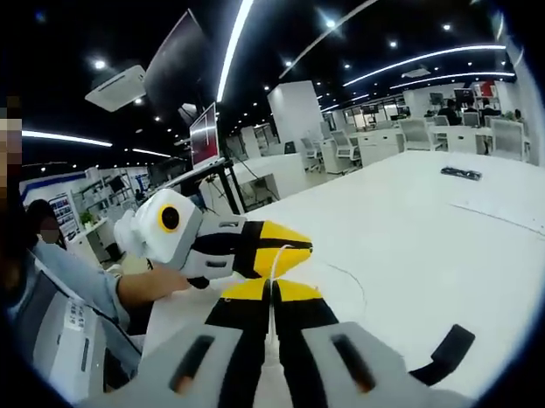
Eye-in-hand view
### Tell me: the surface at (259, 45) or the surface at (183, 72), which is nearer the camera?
surface at (183, 72)

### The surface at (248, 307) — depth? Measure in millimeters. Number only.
81

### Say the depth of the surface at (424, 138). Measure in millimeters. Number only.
1543

